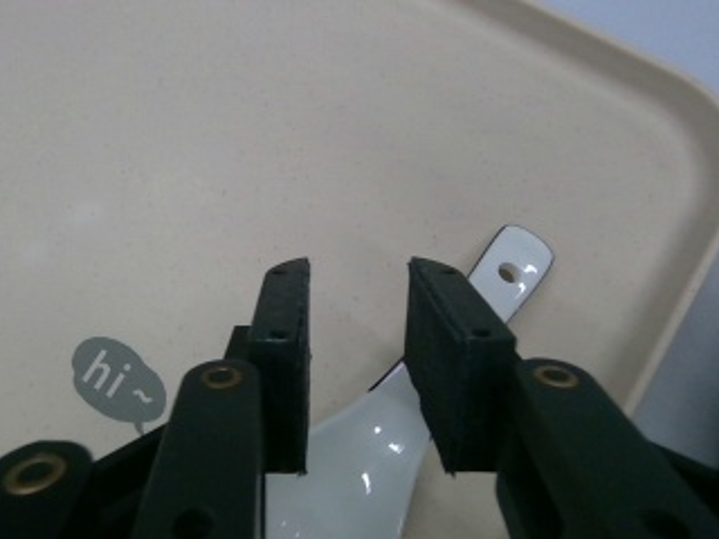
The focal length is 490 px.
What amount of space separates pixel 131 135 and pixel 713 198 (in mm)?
185

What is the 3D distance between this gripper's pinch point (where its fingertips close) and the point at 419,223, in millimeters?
48

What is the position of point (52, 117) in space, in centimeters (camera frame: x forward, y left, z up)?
(16.0, 10.7, 5.3)

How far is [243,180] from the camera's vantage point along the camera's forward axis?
0.507ft

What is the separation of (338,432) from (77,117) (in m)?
0.140

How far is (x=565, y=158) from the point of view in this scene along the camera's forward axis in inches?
6.38

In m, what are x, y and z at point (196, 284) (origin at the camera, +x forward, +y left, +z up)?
(0.142, 0.049, -0.004)

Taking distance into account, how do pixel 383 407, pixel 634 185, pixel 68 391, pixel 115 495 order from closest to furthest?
1. pixel 115 495
2. pixel 383 407
3. pixel 68 391
4. pixel 634 185

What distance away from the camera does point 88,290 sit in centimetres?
14.0

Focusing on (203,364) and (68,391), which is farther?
(68,391)

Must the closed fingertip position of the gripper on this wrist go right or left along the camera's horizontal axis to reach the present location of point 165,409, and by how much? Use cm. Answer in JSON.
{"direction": "left", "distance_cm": 5.2}

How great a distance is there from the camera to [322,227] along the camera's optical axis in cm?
15.0

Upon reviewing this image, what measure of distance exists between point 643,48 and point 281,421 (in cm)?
18.6

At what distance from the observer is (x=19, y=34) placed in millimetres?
173

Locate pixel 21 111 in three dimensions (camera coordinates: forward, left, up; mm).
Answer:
(161, 119, 56)

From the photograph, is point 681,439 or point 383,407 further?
point 681,439

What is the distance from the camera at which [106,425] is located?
0.127 m

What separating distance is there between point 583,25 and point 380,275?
0.369 feet

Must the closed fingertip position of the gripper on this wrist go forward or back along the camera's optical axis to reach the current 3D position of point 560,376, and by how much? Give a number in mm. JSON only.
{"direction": "back", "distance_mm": 40}

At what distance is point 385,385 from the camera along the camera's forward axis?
0.354 ft

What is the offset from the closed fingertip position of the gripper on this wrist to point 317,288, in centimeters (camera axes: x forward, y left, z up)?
(3.0, 1.2, 0.1)

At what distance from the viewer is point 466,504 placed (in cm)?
12.1

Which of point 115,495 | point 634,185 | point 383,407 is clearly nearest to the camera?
point 115,495

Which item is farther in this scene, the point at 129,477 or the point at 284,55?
the point at 284,55

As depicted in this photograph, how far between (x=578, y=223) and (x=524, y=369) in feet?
0.313

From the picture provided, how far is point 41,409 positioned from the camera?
5.00 inches
